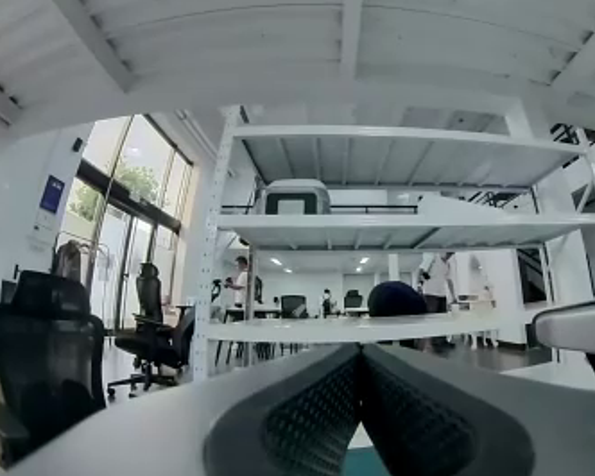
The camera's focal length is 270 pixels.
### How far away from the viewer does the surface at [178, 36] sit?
1633 mm

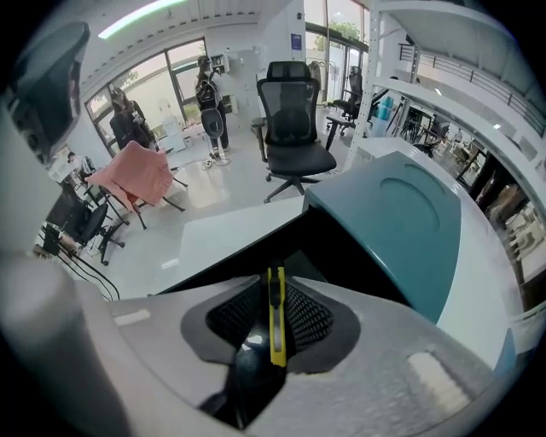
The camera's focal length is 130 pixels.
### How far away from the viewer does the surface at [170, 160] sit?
2329 mm

